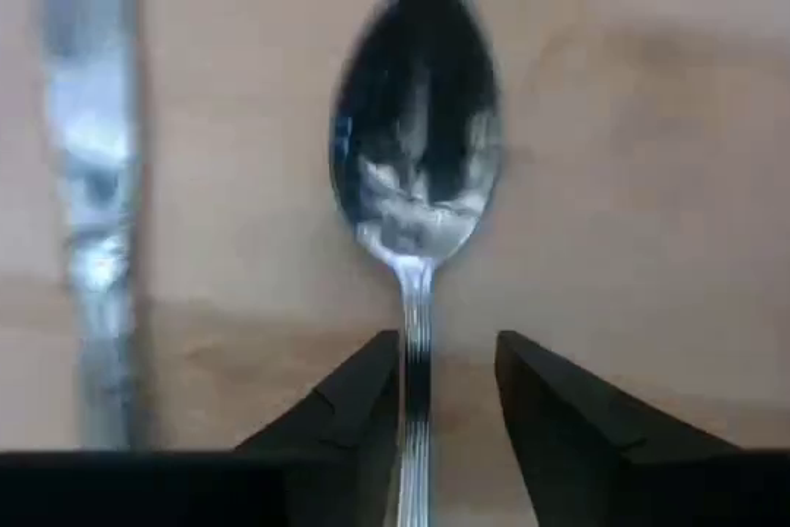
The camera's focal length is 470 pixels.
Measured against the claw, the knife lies left.
